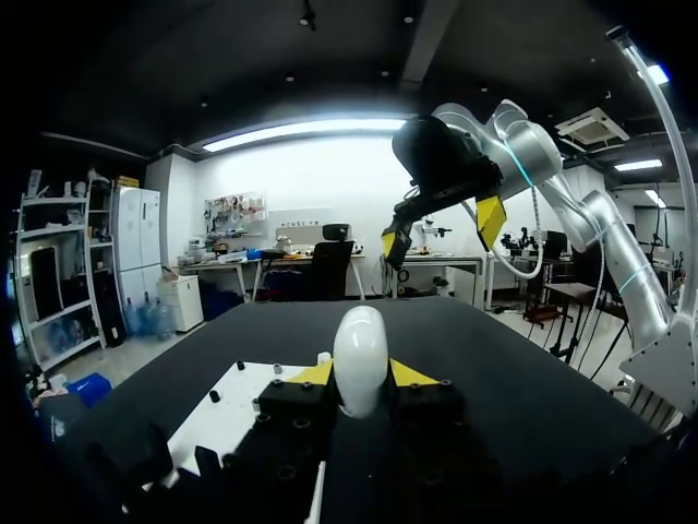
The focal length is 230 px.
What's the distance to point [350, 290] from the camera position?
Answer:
3.16 metres
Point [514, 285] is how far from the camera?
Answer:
3.15 metres
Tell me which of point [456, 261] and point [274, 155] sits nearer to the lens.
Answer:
Point [456, 261]
